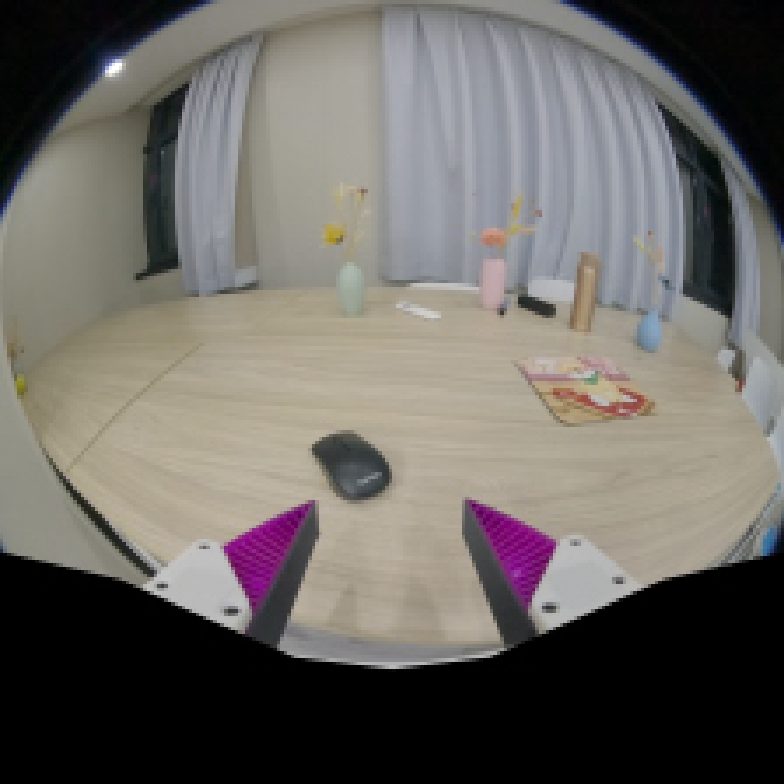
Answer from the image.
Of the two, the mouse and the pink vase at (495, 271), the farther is the pink vase.
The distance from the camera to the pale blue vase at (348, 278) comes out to 696 mm.
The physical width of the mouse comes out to 53 mm.
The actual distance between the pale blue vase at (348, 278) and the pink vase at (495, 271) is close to 384 mm.
